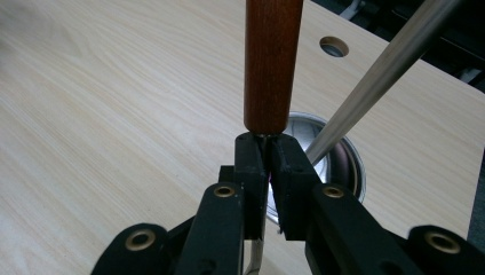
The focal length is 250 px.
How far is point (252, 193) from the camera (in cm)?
7.7
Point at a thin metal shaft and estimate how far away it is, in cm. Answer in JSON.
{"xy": [421, 30], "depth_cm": 12.6}
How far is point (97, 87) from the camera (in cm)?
30.5
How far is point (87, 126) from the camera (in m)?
0.28
